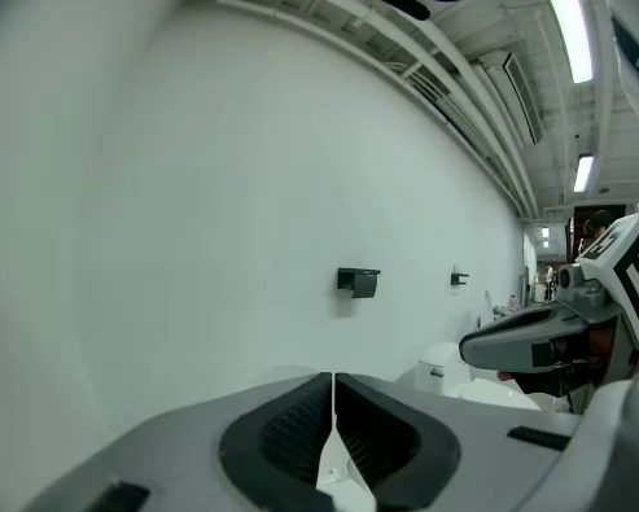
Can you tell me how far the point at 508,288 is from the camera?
2.48 meters

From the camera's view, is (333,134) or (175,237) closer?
(175,237)

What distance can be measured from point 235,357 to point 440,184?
67.24 inches

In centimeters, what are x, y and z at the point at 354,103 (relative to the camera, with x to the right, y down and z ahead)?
(18.5, -87.4, 97.0)

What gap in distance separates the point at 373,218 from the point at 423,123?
1.07 m

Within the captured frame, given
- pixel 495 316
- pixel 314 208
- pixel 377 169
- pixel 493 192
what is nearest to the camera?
pixel 314 208

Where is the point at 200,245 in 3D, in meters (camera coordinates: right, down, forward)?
(-0.402, -0.041, 0.614)

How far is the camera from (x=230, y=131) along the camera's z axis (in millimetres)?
667

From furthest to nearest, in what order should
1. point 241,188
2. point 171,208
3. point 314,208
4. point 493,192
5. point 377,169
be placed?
point 493,192
point 377,169
point 314,208
point 241,188
point 171,208

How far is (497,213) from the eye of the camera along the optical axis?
214.3 cm

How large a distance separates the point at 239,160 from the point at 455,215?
1.63m

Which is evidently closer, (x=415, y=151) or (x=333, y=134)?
(x=333, y=134)

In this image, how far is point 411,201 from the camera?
1.14m

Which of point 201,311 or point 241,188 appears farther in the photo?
point 241,188

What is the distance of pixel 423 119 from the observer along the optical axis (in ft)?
4.32

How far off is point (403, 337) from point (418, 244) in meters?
0.60

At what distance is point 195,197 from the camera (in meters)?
0.61

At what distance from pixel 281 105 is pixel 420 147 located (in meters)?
1.02

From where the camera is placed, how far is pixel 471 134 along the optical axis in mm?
1551

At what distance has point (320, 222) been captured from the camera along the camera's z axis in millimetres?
837

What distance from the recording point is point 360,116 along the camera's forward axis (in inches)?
38.77

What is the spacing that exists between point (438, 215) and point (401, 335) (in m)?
0.91

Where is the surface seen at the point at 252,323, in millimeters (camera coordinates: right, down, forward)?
(-253, 246, 682)
